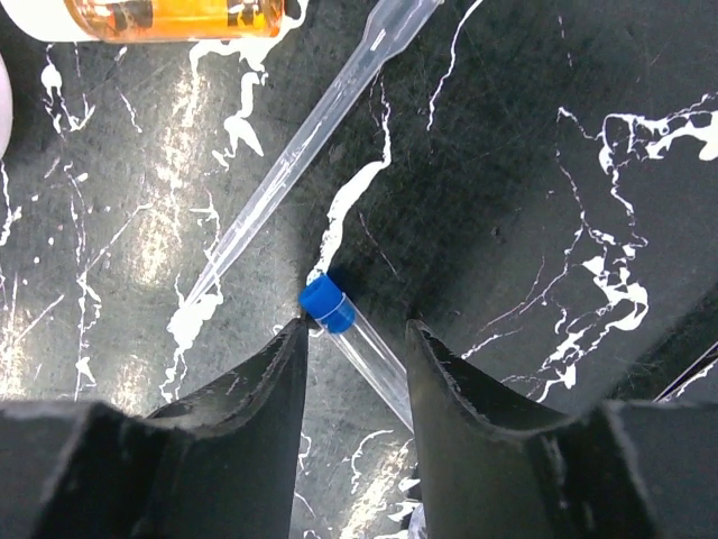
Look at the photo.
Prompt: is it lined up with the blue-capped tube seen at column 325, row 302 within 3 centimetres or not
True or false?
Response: True

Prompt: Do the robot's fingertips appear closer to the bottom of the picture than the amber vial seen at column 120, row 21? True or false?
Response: True

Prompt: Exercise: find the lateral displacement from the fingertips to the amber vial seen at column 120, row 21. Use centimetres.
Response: Left: 5.8 centimetres

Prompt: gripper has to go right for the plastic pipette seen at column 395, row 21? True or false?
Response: True

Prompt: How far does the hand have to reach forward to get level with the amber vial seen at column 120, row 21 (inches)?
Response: 1.4 inches

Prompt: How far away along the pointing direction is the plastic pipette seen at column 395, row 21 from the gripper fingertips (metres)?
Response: 0.041 metres

